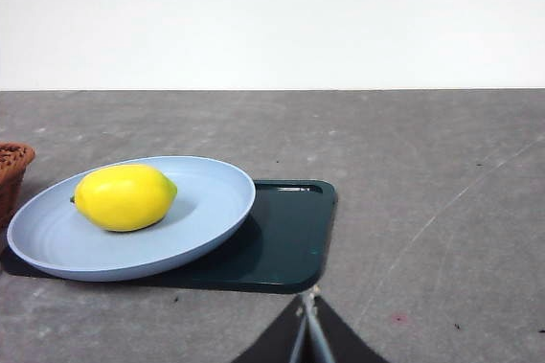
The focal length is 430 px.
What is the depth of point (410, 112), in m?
0.634
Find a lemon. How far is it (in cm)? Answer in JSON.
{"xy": [124, 197], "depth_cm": 34.5}
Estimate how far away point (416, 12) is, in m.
0.677
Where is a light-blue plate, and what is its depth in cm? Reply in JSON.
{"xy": [52, 236], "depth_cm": 36.7}
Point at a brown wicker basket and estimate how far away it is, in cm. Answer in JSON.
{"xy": [11, 156], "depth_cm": 41.3}
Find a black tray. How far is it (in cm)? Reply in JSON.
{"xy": [275, 255], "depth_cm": 34.6}
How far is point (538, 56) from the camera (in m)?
0.685
